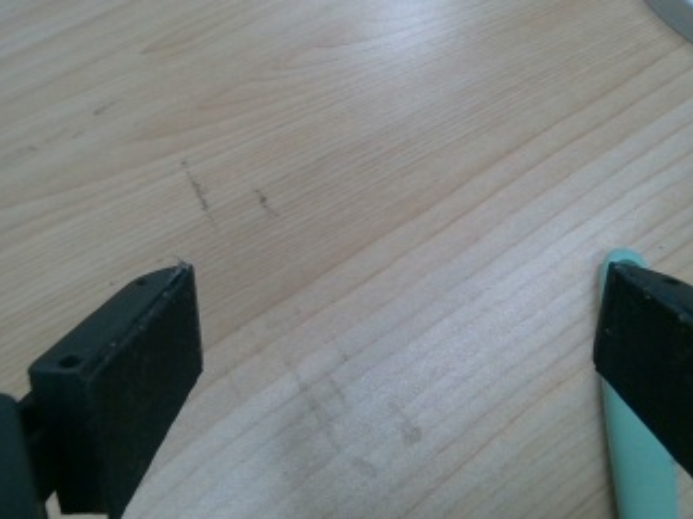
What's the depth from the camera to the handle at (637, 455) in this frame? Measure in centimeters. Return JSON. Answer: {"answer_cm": 12.7}
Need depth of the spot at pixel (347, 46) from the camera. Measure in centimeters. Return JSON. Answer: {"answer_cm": 22.3}
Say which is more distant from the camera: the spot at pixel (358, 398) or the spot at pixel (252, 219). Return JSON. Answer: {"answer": "spot at pixel (252, 219)"}
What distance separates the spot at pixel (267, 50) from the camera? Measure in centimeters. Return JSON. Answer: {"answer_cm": 22.8}
